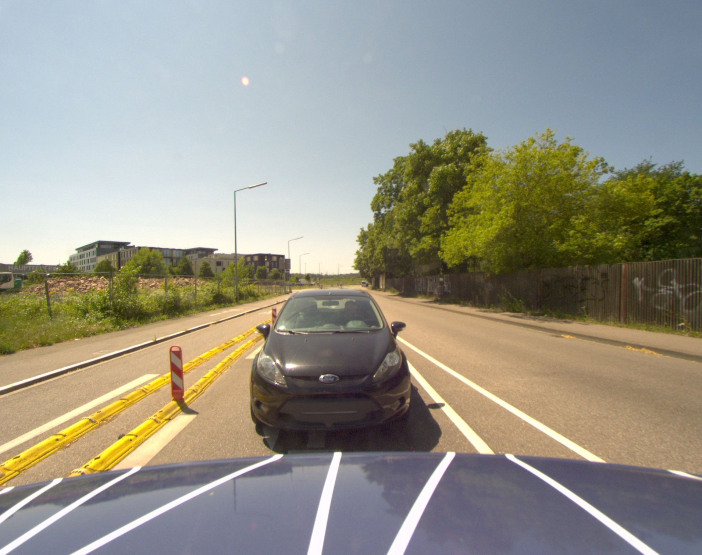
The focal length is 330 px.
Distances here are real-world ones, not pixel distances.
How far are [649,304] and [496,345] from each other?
5309 mm

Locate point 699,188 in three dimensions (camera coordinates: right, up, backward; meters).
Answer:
(45.35, 11.57, -45.79)

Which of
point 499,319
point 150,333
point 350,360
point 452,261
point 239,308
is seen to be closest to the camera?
point 350,360

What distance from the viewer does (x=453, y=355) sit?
25.2 feet

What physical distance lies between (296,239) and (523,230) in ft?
134

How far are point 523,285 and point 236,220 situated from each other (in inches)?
745

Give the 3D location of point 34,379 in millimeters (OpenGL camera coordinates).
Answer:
(-5687, -1820, -5744)

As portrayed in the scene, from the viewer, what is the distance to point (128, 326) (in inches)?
455

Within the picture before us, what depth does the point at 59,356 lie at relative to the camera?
754 centimetres

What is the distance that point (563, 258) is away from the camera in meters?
13.9

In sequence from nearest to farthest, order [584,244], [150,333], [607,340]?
[607,340] → [150,333] → [584,244]

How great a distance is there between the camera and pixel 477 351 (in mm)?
8351

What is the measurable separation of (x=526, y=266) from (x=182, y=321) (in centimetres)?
1612

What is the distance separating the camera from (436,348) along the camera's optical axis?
8532mm

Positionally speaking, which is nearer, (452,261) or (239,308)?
(452,261)

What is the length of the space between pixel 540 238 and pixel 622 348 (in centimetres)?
799

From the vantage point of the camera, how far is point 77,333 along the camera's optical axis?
9384 millimetres

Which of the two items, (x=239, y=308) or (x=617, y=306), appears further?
(x=239, y=308)

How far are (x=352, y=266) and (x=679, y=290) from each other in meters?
57.5

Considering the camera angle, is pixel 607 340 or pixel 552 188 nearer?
pixel 607 340

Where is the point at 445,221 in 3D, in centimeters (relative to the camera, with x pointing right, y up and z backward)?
(650, 388, -2365)

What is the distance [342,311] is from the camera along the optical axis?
4474 mm

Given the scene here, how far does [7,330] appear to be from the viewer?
817 centimetres
